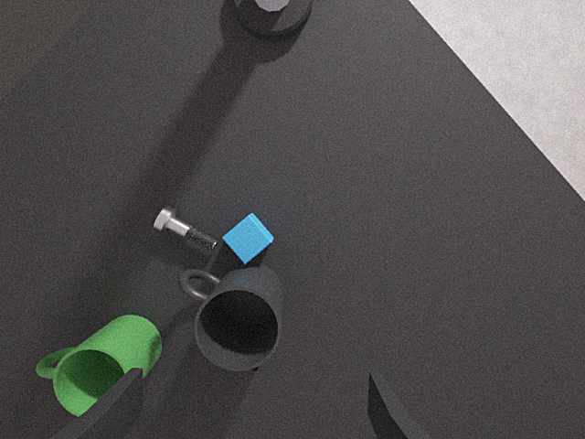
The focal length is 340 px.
Operator: From the tips of the fingers, how far is it to the block seen at (248, 238), in cm? Reply in plain English.
Robot: I'd put it at 23.1 centimeters.
Operator: Should you shift left or right to be lined up with the mug seen at (238, 315)? Reply in plain English.
Robot: Left, no doubt.
Operator: Is the mug seen at (99, 368) sitting left or right of the fingertips? Reply in plain English.
Robot: Left, I think.
Operator: What left-right and up-down translation of the end effector aligns it with the bolt seen at (182, 229), leaving depth alone, in cm? Reply in plain English.
Robot: That's 10.4 centimeters to the left and 4.8 centimeters up.
Operator: How far does the TCP still need to travel forward to reach the level of the mug seen at (99, 368), in cm? Reply in plain English.
Robot: That'd be 25.0 centimeters.
Operator: Compute the distance between the fingertips and the spot at (205, 158). Use cm. Reply in plain English.
Robot: Approximately 30.4 centimeters.
